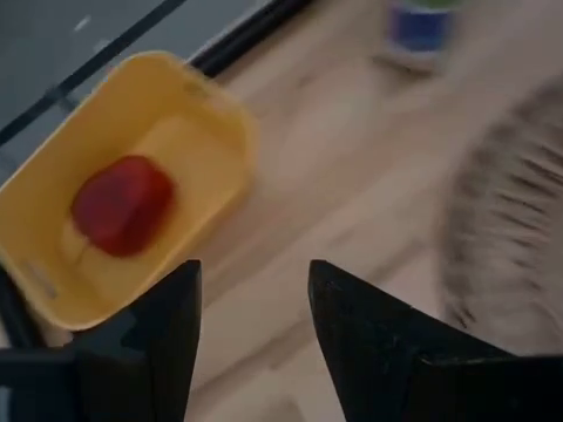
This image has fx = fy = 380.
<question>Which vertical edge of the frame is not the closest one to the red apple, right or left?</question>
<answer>Right.</answer>
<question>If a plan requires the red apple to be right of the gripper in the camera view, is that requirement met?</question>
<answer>No.</answer>
